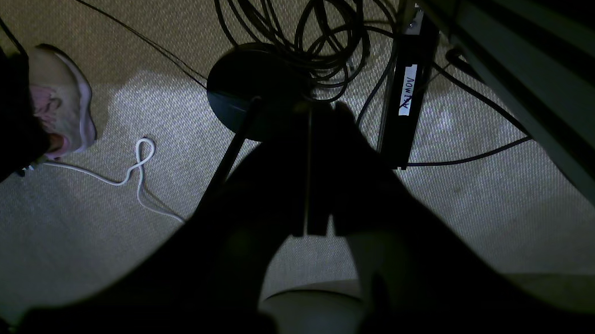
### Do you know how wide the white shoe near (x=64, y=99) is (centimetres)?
Something like 15.3 centimetres.

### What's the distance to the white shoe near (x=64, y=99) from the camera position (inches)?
31.6 inches from the camera.

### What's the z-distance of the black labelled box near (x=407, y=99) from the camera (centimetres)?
It's about 75.7 centimetres away.

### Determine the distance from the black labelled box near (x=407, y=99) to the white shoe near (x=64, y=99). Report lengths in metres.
The distance is about 0.882 metres.

